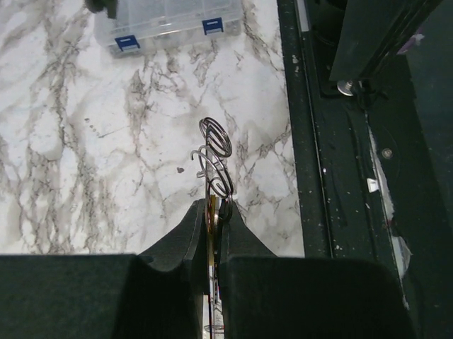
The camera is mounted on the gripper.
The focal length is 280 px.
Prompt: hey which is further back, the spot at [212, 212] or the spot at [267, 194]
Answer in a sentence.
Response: Comparing the spot at [267, 194] and the spot at [212, 212], the more distant object is the spot at [267, 194].

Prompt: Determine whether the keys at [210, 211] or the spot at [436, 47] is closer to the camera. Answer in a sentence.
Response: From the camera's viewpoint, the closer of the keys at [210, 211] and the spot at [436, 47] is the keys at [210, 211].

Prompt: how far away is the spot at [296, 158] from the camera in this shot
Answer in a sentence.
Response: The camera is separated from the spot at [296, 158] by 13.3 inches.

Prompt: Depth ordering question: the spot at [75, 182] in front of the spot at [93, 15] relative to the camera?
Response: yep

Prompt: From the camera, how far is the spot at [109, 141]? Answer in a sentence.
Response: The range from the camera to the spot at [109, 141] is 14.4 inches.

